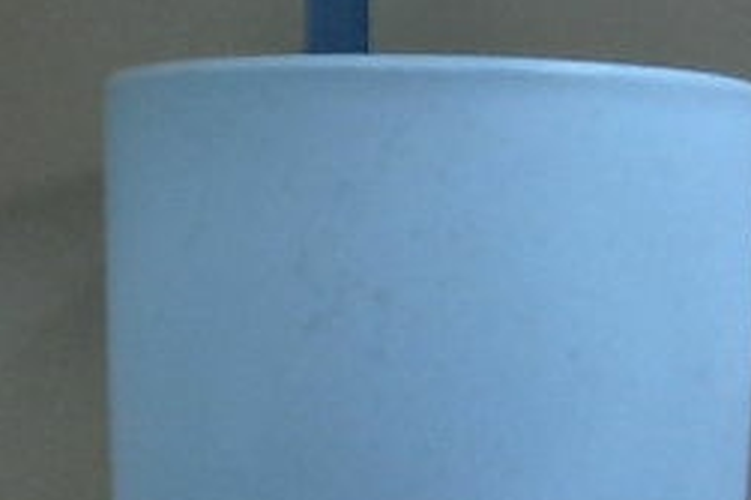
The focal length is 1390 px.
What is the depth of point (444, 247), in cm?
12.8
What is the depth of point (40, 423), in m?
0.199
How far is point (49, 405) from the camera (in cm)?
19.9
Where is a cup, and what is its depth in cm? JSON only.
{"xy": [435, 297], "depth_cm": 12.8}
